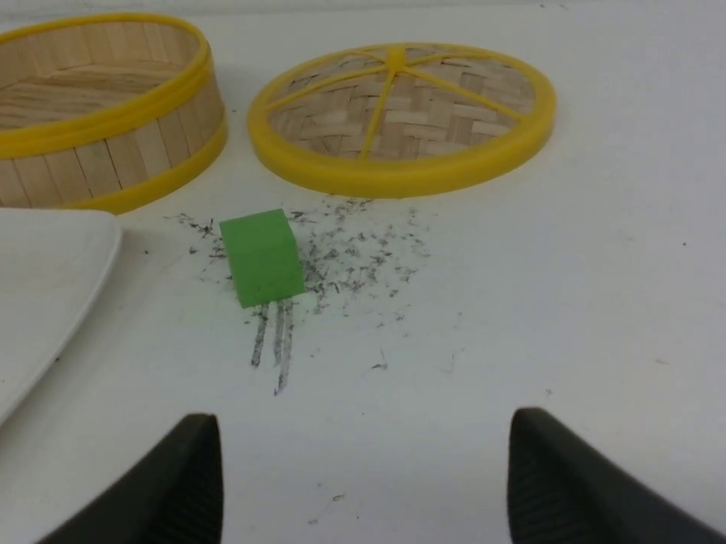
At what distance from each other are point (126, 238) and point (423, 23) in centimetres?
39.6

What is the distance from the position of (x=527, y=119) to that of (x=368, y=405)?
0.821ft

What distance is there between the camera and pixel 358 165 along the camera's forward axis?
431mm

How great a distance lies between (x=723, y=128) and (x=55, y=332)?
43.1 cm

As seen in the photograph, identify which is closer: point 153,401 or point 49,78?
point 153,401

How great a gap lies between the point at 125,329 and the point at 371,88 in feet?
0.793

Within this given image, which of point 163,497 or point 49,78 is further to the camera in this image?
point 49,78

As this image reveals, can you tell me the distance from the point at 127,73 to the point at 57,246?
226 millimetres

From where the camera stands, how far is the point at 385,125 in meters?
0.453

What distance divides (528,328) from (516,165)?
0.153m

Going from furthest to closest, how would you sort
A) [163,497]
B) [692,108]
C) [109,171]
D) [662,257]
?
[692,108], [109,171], [662,257], [163,497]

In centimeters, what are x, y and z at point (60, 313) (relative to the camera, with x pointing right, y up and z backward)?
(-15.7, -2.1, -35.2)

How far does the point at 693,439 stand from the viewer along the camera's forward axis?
0.272 m

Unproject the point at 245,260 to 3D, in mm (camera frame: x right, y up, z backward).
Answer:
(-59, 6, -340)

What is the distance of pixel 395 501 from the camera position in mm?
258

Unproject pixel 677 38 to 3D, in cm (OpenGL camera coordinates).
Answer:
(26.5, 19.7, -59.7)

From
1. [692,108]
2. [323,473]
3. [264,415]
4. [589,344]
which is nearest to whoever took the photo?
[323,473]

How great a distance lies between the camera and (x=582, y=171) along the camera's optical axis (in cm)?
43.8

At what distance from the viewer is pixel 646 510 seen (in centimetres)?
8.3

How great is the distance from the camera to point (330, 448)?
0.279 metres

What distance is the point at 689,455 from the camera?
265 millimetres

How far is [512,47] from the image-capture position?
24.08 inches

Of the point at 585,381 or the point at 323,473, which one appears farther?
the point at 585,381
